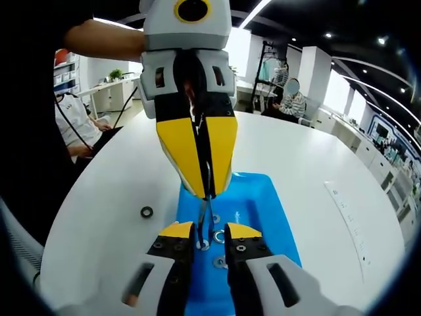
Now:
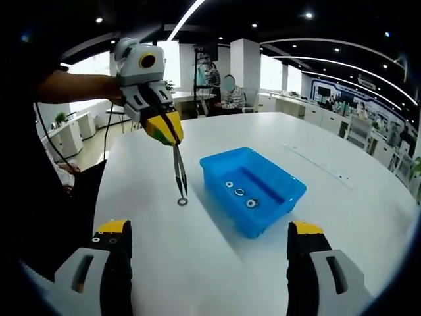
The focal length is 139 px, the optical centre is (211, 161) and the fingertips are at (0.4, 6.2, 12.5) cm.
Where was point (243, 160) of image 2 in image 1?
[255, 192]
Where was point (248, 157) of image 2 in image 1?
[263, 190]
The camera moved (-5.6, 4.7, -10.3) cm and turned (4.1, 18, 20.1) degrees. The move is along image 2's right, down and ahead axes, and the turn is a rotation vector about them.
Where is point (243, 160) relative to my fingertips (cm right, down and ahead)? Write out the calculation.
In image 1: (255, 192)
Lens distortion: small
With the camera's turn undone = (255, 192) rotated by (-4.1, -18, -20.1) degrees = (220, 191)
Shift in y = 191 - 160 = 31 px
Pixels from centre = 191 - 161 = 30 px
Depth = (focal length × move down - pixels from centre × move ahead) / shift = (139 × 4.7 - 30 × (-10.3)) / 31 = (653.3 - (-309)) / 31 = 962.3 / 31 = 31.0 cm
Right of the camera ≈ 7.4 cm
Down from the camera ≈ 0.0 cm
Offset = (right, down, depth) - fingertips = (7.4, 0.0, 31.0) - (0.4, 6.2, 12.5) = (7.0, -6.2, 18.5) cm
If I closed now, would that point be between the fingertips? no
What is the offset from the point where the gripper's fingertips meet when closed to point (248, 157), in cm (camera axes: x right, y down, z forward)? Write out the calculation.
In image 1: (263, 190)
Lens distortion: small
With the camera's turn undone = (263, 190) rotated by (-4.1, -18, -20.1) degrees = (226, 187)
Shift in y = 187 - 157 = 30 px
Pixels from centre = 187 - 161 = 26 px
Depth = (focal length × move down - pixels from centre × move ahead) / shift = (139 × 4.7 - 26 × (-10.3)) / 30 = (653.3 - (-267.8)) / 30 = 921.1 / 30 = 30.7 cm
Right of the camera ≈ 8.6 cm
Down from the camera ≈ -0.9 cm
Offset = (right, down, depth) - fingertips = (8.6, -0.9, 30.7) - (0.4, 6.2, 12.5) = (8.2, -7.1, 18.2) cm
If I closed now, would that point be between the fingertips? no
